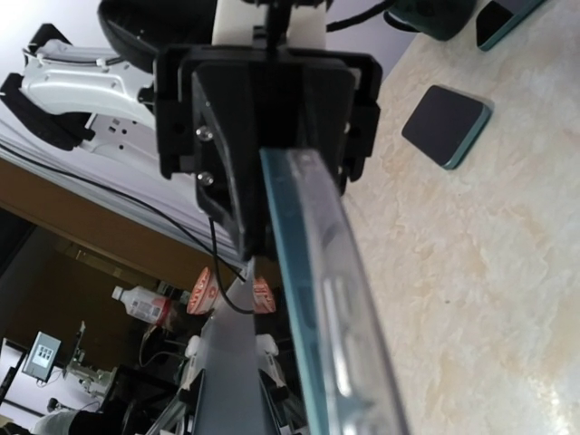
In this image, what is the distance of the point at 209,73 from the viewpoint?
6.52 inches

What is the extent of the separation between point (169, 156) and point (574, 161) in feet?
0.844

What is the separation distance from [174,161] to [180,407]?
79.2cm

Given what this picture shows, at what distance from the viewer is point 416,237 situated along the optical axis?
42.4 centimetres

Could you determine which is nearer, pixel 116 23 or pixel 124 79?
pixel 116 23

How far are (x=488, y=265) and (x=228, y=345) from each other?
0.592 meters

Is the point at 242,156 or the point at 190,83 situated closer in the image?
the point at 242,156

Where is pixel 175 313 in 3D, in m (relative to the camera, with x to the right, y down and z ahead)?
(-0.262, 0.226, 1.070)

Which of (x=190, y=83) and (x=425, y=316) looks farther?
(x=425, y=316)

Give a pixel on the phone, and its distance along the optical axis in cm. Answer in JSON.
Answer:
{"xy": [445, 124], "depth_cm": 44.7}

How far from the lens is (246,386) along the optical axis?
64.8 cm

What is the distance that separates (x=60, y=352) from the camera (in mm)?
3235

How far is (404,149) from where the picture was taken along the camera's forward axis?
1.738 ft

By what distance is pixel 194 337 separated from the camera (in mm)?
1049

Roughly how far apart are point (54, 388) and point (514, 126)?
3693 millimetres

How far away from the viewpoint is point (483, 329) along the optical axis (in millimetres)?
294

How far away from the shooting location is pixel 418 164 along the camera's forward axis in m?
0.483

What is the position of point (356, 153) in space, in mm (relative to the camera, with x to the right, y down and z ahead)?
(34, -31, 218)
